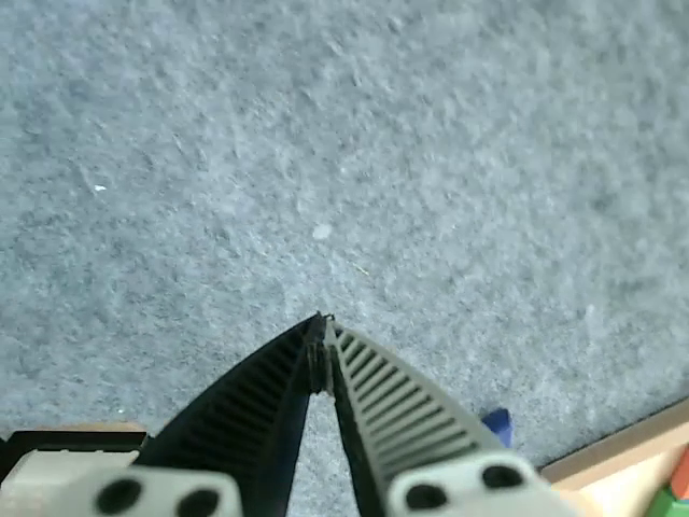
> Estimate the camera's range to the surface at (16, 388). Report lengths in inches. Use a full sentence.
From the lens, the surface at (16, 388) is about 7.6 in away.
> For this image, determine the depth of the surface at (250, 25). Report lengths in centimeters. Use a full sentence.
Seen from the camera, the surface at (250, 25) lies at a depth of 13.2 cm.
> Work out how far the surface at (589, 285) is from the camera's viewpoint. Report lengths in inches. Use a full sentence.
The camera is separated from the surface at (589, 285) by 6.5 in.
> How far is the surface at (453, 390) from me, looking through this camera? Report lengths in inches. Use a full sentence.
From where the picture was taken, the surface at (453, 390) is about 7.4 in away.
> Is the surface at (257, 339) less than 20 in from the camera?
Yes.
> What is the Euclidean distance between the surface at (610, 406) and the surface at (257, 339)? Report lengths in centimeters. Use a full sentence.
The segment joining the surface at (610, 406) and the surface at (257, 339) has a length of 13.8 cm.
